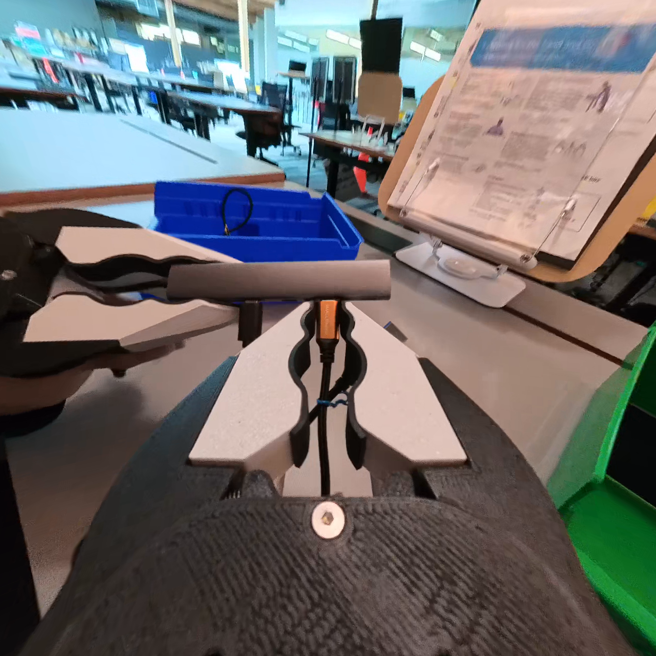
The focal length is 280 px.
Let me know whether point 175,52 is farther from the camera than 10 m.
nope
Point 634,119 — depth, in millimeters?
Looks like 330 mm.
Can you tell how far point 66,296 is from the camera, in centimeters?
The camera is 13.9 cm from point 66,296.
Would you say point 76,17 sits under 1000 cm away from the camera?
yep
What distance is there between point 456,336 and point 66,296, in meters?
~0.406 m
